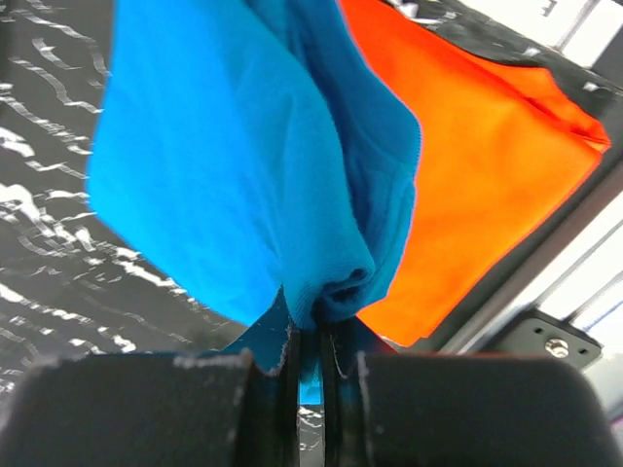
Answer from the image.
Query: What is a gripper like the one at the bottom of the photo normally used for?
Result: Grasping and moving objects
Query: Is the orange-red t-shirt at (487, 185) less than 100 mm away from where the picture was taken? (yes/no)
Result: No.
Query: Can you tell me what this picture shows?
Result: A dark gripper is pinching a piece of blue fabric above a black surface with white marble-like veins, with a piece of orange fabric lying beside it.
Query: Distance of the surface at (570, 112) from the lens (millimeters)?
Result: 205
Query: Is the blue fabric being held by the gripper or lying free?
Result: Held by the gripper
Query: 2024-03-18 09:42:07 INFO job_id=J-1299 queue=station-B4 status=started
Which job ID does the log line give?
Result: J-1299
